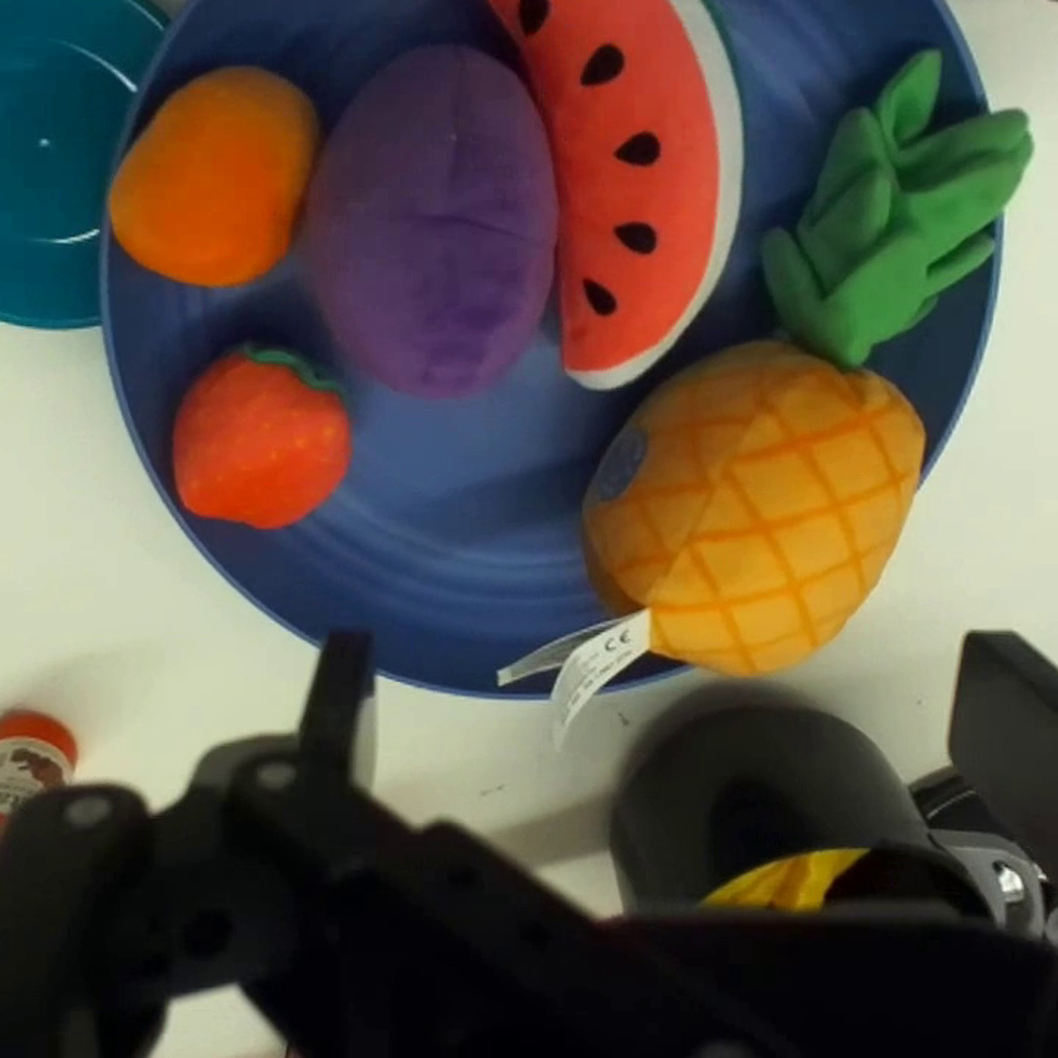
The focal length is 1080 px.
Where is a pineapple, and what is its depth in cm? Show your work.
Position in the image: (756, 506)
Opposite edges: (650, 643), (1025, 122)
Span in the image = √((1025 - 650)² + (643 - 122)²) = 642 px
True span ≈ 16.5 cm
Depth = focal length × true span / span in the image = 1080 × 16.5 / 642 = 27.8 cm
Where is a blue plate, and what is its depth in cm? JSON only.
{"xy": [454, 535], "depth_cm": 36.4}
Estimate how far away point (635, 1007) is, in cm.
7.5
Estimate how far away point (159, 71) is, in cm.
27.1
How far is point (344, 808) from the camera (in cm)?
10.9
